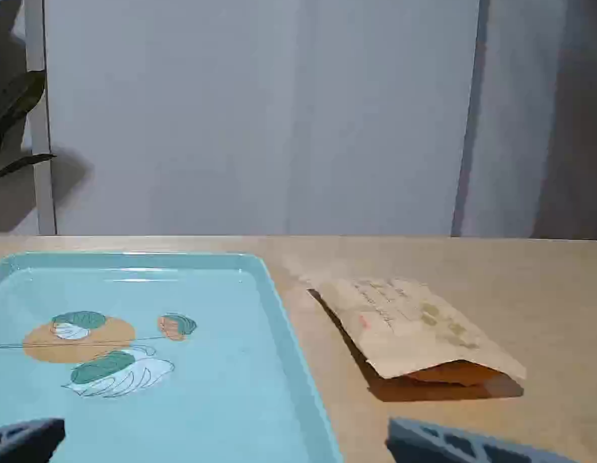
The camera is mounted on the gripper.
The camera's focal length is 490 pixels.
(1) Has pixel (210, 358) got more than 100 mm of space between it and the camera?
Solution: yes
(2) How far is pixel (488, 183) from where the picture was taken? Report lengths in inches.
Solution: about 73.9 in
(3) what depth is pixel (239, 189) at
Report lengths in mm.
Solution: about 1653 mm
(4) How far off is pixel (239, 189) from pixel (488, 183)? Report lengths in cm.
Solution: about 92.4 cm
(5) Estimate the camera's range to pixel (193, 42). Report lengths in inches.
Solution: about 60.0 in
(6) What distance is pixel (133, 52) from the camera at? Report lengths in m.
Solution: about 1.491 m
